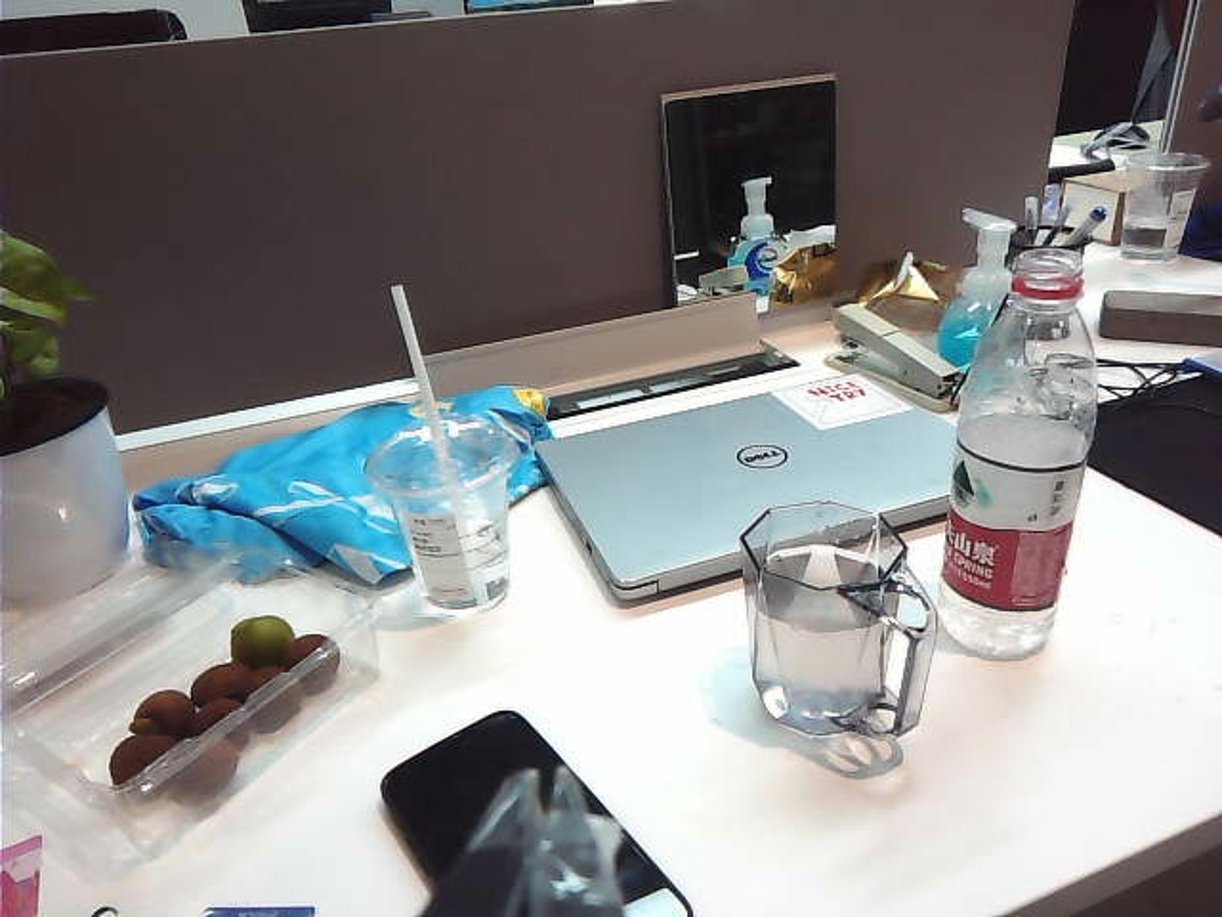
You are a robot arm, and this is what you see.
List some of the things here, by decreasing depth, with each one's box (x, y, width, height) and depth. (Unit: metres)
- plastic cup: [1121, 151, 90, 109], 1.091 m
- soap pump bottle: [727, 176, 58, 122], 0.960 m
- rectangular mirror: [661, 75, 175, 236], 0.916 m
- gray stapler: [827, 302, 135, 109], 0.842 m
- soap pump bottle: [938, 208, 78, 161], 0.798 m
- silver laptop: [538, 374, 417, 226], 0.637 m
- white plant pot: [0, 403, 128, 203], 0.583 m
- clear plastic fruit container: [2, 562, 376, 313], 0.543 m
- plastic cup: [367, 415, 150, 202], 0.527 m
- brown round fruit: [189, 663, 65, 44], 0.488 m
- brown round fruit: [288, 634, 52, 59], 0.474 m
- brown round fruit: [130, 690, 65, 47], 0.471 m
- brown round fruit: [193, 697, 55, 50], 0.471 m
- brown round fruit: [252, 680, 54, 54], 0.447 m
- brown round fruit: [109, 734, 69, 51], 0.440 m
- clear plastic water bottle: [939, 248, 157, 411], 0.432 m
- brown round fruit: [172, 737, 67, 65], 0.429 m
- black smartphone: [380, 711, 313, 206], 0.427 m
- clear glass mug: [741, 502, 197, 235], 0.416 m

